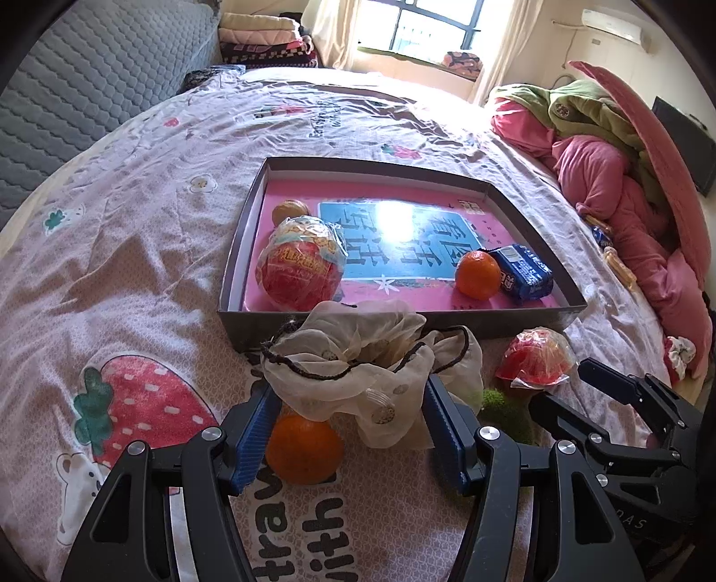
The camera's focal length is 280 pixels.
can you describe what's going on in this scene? a black two-fingered gripper is holding a sheer cream mesh bag over a bed with a printed sheet. behind it is a shallow open box with a few small items inside, and more items lie on the sheet. a window, some folded bedding and a heap of pink and green bedding are in the background.
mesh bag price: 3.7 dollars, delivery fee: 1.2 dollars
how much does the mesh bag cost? 3.7 dollars
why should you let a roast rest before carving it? resting lets the juices settle back into the meat so fewer run out when you cut it.
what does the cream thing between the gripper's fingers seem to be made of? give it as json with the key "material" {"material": "sheer mesh fabric"}
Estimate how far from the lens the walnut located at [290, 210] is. About 21.3 centimeters from the camera.
